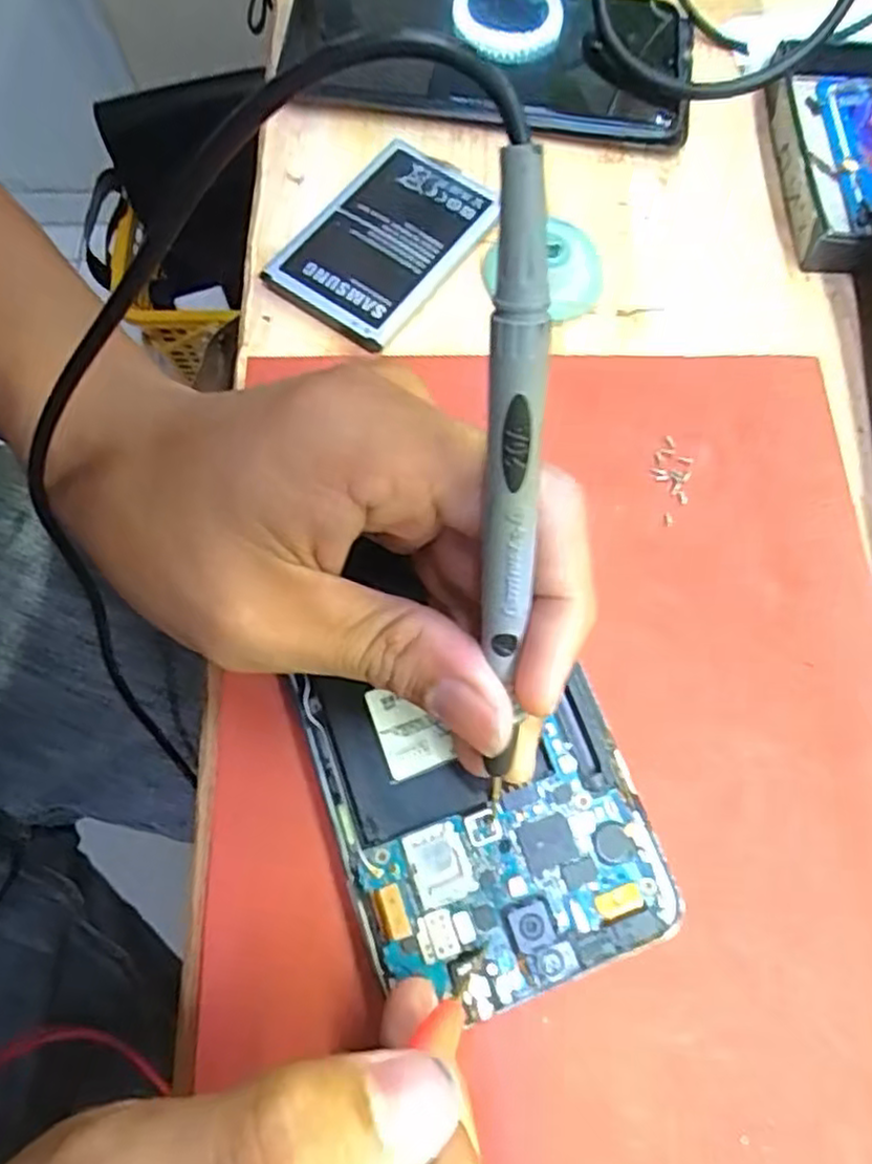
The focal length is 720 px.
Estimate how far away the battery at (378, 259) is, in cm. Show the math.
Endpoints: (452, 169), (320, 321)
Real size ≈ 7.3 cm
Apparent size = √((452 − 320)² + (321 − 169)²) = 201 px
Distance = focal length × real size ÷ apparent size = 720 × 7.3 ÷ 201 = 26.1 cm
